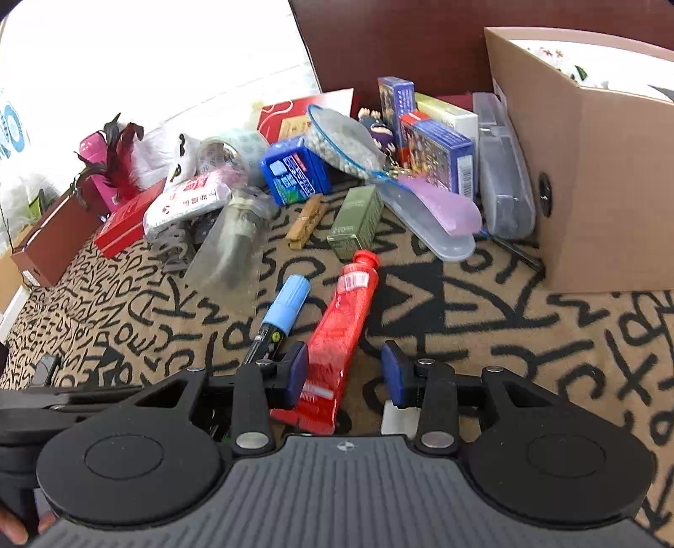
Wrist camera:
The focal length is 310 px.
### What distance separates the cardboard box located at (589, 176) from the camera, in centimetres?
About 9.6 cm.

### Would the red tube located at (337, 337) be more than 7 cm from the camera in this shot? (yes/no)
Yes.

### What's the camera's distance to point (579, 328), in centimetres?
About 13.2 cm.

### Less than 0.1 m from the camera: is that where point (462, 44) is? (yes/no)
No.

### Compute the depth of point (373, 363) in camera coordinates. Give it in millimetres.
About 162 mm.

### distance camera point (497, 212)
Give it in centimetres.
About 17.4 cm.

